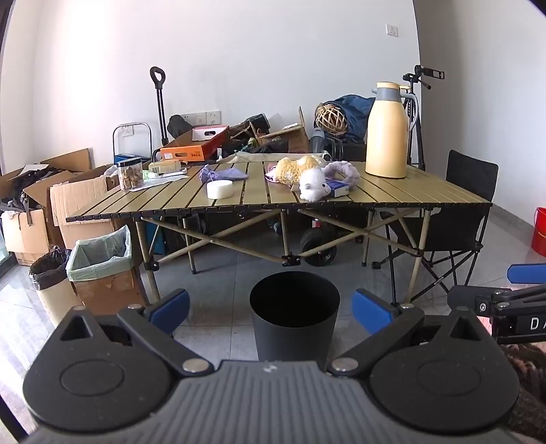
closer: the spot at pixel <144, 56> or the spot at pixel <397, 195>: the spot at pixel <397, 195>
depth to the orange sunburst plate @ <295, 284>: not in the image
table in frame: YES
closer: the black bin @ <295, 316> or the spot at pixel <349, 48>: the black bin @ <295, 316>
